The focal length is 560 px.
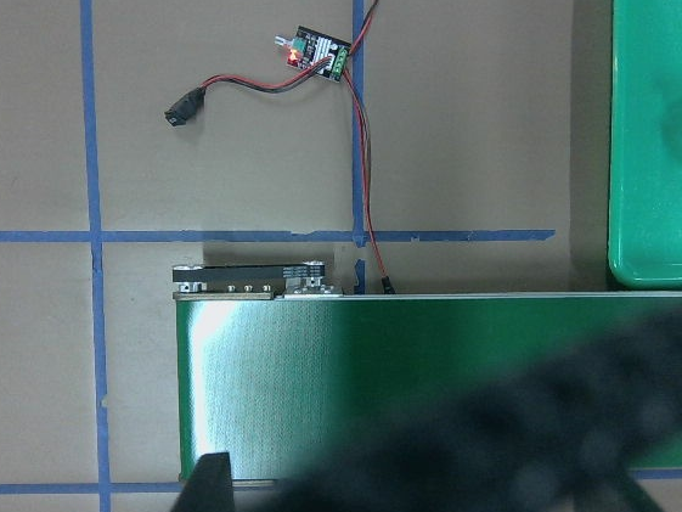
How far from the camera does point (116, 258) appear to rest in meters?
0.521

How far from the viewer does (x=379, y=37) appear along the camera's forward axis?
1.678 feet

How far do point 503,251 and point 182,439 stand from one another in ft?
1.079

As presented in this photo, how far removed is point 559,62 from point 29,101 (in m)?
0.481

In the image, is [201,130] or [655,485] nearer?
[201,130]

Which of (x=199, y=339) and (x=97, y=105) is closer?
(x=199, y=339)

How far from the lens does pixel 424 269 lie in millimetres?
528

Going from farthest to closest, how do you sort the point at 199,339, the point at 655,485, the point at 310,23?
the point at 655,485
the point at 310,23
the point at 199,339

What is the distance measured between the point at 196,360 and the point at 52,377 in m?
0.171

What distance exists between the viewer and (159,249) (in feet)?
1.709

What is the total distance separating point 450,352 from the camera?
45.7cm

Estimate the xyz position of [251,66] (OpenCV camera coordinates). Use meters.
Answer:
(-0.081, -0.171, 0.510)

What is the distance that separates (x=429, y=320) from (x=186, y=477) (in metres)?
0.237

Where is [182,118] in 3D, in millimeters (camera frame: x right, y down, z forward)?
(-138, -120, 498)

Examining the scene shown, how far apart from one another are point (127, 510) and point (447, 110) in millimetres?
483

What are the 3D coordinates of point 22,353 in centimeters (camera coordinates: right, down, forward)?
(-29.4, 9.0, 52.6)

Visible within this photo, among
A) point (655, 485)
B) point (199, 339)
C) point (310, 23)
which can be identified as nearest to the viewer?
point (199, 339)

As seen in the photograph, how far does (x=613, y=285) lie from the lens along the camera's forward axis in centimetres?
53.2

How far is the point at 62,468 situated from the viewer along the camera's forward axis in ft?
1.755

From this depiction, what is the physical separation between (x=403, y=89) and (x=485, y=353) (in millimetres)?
247

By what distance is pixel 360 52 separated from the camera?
0.512m

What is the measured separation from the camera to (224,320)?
452mm

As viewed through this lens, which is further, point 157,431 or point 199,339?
point 157,431
